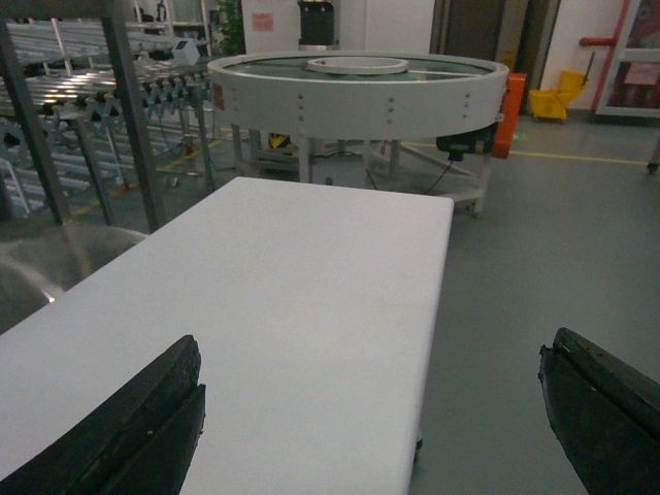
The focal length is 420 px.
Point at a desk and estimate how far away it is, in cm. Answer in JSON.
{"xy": [288, 300], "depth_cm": 54.4}
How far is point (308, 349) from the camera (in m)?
0.46
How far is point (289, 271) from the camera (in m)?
0.60
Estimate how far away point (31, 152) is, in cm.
123.3
